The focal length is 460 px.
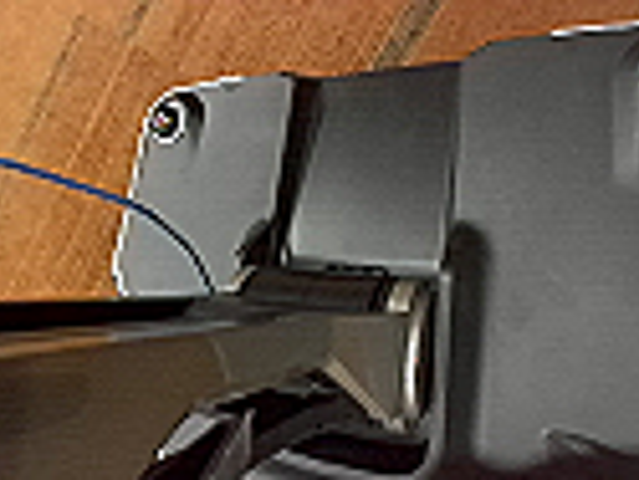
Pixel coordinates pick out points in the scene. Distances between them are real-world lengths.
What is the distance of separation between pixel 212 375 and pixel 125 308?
0.092m

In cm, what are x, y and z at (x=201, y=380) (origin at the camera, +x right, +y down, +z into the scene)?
(-4.5, 5.5, 18.0)

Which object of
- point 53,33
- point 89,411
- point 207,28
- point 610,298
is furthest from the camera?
point 53,33

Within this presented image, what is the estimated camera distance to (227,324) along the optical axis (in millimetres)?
203

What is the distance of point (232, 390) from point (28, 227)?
1.076 m

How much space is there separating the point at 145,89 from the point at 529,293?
3.004ft

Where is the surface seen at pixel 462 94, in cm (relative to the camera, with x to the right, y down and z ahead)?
(13.7, -13.9, 43.8)

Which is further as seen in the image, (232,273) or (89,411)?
(232,273)

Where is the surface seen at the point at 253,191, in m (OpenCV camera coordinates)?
(-0.074, -0.055, 0.519)

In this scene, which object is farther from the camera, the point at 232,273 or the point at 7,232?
the point at 7,232

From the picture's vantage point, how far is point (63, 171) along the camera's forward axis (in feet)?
3.600

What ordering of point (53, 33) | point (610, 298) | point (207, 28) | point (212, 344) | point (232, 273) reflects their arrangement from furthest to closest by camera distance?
point (53, 33), point (207, 28), point (232, 273), point (610, 298), point (212, 344)

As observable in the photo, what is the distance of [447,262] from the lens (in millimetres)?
413

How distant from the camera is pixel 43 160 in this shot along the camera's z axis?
111.8 centimetres

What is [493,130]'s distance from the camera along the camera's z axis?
1.376 feet

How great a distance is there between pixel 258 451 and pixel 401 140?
1.170ft

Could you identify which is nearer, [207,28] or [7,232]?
[207,28]

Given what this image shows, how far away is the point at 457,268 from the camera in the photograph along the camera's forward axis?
406 millimetres

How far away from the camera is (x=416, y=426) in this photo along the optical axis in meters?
0.392

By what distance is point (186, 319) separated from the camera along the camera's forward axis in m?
0.247

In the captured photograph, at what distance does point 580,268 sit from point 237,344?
30.5 centimetres

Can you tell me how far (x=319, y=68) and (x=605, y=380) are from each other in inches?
25.89

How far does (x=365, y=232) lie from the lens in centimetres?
47.9
